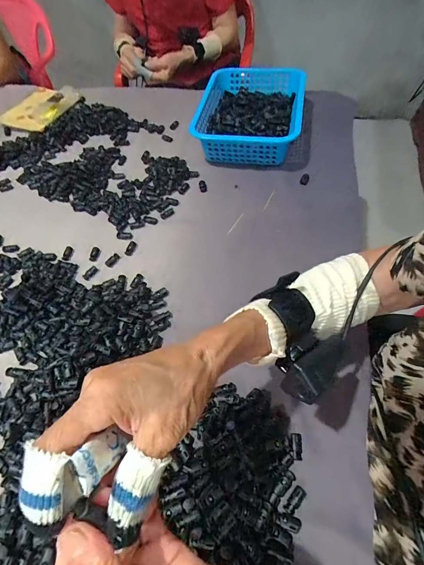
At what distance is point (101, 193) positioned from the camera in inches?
25.59

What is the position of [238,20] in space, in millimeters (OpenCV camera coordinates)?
(83, -827, 965)

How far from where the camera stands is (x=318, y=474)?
1.132ft

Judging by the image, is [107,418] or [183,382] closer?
[107,418]

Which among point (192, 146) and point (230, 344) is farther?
point (192, 146)

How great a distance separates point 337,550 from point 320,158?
90.6cm

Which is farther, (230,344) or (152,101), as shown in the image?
(152,101)

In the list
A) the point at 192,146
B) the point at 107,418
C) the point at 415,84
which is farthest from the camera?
the point at 415,84

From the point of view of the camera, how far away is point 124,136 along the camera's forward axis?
0.769 m

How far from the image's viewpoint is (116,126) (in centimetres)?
78.1

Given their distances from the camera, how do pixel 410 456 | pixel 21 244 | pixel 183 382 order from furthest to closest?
pixel 21 244, pixel 410 456, pixel 183 382

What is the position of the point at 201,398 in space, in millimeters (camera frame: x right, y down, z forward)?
(-7, 73, 194)

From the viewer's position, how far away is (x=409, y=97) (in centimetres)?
159.1

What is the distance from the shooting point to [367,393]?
0.383m

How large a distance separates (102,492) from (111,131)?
80.6 centimetres

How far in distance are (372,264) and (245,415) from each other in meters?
0.229

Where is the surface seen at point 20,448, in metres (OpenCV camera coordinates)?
(-0.237, 0.206, 0.379)

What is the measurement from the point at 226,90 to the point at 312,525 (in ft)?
2.840

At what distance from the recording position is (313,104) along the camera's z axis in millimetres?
874

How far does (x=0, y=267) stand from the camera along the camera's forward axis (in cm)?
55.6

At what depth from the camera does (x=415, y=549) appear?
0.277 m

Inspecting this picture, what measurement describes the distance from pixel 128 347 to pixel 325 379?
10.55 inches

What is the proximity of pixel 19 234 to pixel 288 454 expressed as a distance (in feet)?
1.996
